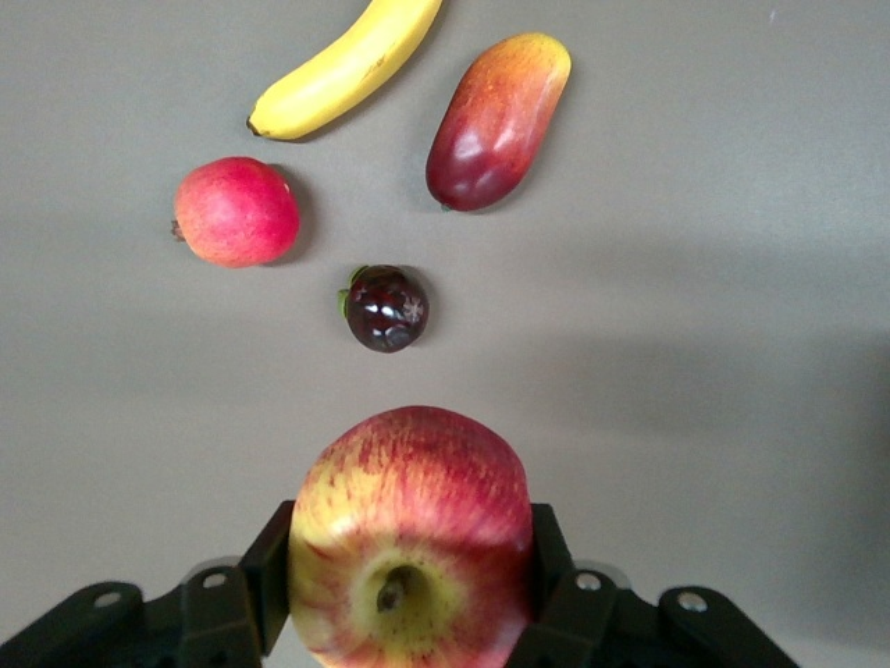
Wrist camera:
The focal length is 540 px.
Quick one: is the dark fruit seen at (385, 308) under 8 centimetres wide?
a: Yes
b: No
a: Yes
I'm curious how long the mango seen at (498, 120) is.
a: 11.5 centimetres
b: 5.9 centimetres
a: 11.5 centimetres
how wide is the mango seen at (498, 120), more than 3 centimetres?
a: No
b: Yes
b: Yes
Teleop here, how wide is the pink fruit seen at (235, 210) so I can set the jaws?
a: 7.9 centimetres
b: 12.5 centimetres
a: 7.9 centimetres
Tell me how far into the scene the apple seen at (412, 554) sits, measured from the camera.
a: 7.3 centimetres
b: 12.7 centimetres
c: 4.2 centimetres
b: 12.7 centimetres
